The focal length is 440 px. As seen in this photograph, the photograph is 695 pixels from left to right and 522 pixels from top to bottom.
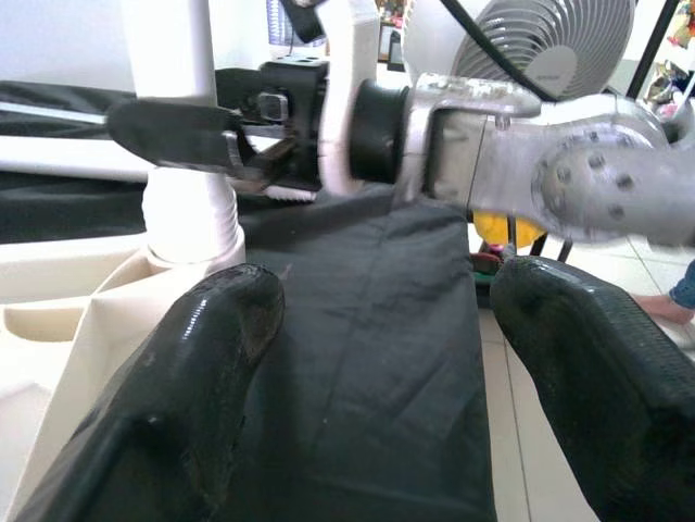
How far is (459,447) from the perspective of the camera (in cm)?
22.6

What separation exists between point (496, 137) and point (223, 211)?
153 millimetres

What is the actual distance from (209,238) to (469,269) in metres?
0.207

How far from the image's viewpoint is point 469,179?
193 millimetres

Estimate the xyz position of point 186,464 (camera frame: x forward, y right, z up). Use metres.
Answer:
(0.060, -0.023, -0.029)

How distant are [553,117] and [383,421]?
169mm

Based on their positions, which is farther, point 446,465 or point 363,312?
point 363,312

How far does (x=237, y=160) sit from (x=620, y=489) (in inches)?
7.00

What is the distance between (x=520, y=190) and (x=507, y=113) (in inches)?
1.30

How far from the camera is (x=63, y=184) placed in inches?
15.94

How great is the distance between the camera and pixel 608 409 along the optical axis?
6.5 cm

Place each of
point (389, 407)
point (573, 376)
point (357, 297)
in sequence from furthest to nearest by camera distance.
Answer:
point (357, 297) > point (389, 407) > point (573, 376)

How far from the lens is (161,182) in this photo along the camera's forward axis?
0.238 meters

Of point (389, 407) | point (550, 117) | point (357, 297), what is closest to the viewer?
point (550, 117)

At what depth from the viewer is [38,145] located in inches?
16.39

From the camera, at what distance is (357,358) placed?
0.270m

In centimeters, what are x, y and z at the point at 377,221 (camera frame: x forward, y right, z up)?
(41.1, 2.0, 3.4)

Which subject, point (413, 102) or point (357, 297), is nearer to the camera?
point (413, 102)

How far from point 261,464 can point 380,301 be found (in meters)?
0.143

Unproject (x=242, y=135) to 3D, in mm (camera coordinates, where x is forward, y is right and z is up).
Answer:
(192, -50, 54)

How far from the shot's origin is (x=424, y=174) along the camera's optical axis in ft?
0.648

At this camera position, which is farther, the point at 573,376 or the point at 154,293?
the point at 154,293

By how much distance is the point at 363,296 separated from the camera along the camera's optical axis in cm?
32.1
